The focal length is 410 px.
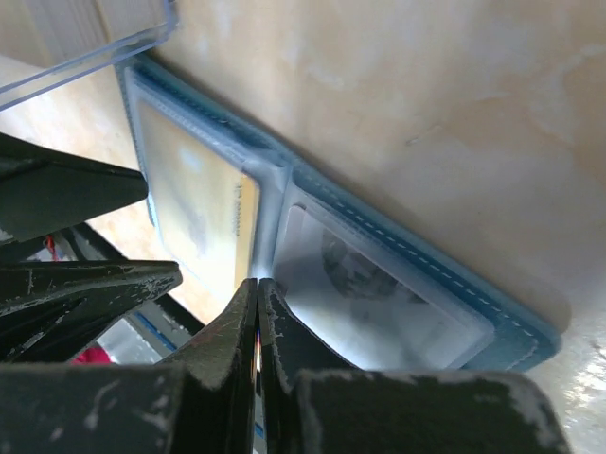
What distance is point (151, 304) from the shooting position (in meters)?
0.340

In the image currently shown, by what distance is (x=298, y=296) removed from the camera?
137 mm

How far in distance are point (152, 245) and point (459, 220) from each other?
202 millimetres

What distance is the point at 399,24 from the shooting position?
7.6cm

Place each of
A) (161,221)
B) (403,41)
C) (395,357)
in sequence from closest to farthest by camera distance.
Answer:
(403,41) → (395,357) → (161,221)

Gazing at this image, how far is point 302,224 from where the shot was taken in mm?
116

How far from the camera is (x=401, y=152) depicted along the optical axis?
9.2 cm

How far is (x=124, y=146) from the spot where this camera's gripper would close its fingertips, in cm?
10.3

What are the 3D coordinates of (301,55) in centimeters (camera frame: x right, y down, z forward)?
(0.0, -4.0, 9.5)

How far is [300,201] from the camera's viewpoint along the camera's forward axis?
0.112 meters

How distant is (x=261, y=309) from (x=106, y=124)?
13.7 cm

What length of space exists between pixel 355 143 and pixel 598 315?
0.198 ft

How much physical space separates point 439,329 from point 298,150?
0.059m

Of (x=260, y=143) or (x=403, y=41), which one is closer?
(x=403, y=41)

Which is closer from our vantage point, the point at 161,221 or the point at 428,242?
the point at 428,242

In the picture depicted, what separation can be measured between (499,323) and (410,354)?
1.13 inches

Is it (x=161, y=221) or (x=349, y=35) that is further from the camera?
(x=161, y=221)

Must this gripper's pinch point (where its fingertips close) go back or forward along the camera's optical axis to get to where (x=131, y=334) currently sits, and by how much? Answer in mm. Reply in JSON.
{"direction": "forward", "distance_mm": 325}

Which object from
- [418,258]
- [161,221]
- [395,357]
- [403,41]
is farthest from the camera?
[161,221]

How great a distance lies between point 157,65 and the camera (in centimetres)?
13.0

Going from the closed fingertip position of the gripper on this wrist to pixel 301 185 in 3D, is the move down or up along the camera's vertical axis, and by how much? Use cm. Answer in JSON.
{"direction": "up", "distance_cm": 3.3}

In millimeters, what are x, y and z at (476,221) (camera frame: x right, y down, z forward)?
(36, -1, 89)

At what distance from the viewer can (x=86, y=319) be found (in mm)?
133

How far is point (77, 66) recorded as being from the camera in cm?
9.7

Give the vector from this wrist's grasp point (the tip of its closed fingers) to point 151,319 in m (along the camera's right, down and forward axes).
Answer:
(-0.123, 0.064, 0.218)

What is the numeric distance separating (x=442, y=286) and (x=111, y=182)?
0.124 metres

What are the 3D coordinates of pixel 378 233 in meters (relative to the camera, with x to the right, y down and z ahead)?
(0.018, 0.002, 0.104)
